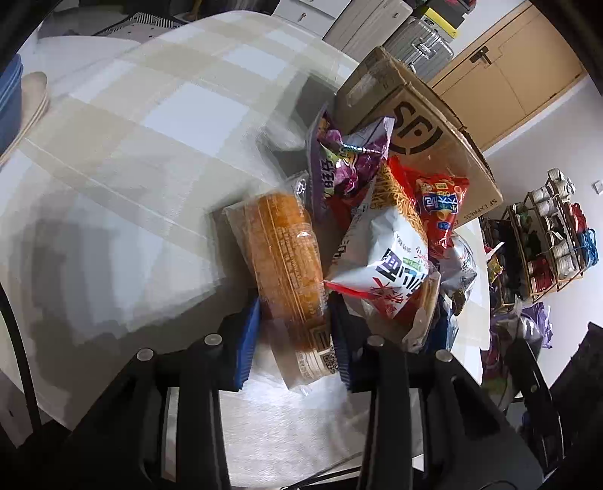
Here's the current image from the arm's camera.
* **nearest to cam (the surface at x=410, y=277|the surface at x=310, y=54):** The surface at x=410, y=277
* **real distance the surface at x=302, y=412 to the surface at x=285, y=316:** 82 mm
* **point-to-point distance the surface at x=471, y=349–the surface at x=166, y=62:** 556 mm
* **the surface at x=427, y=378 camera depth:** 59 mm
* **the surface at x=302, y=412 depth (from camera):** 123 mm
* **measured depth of the surface at x=471, y=349:** 241 mm
* **depth of the surface at x=166, y=62:** 176 mm
* **depth to the surface at x=285, y=316:** 106 mm
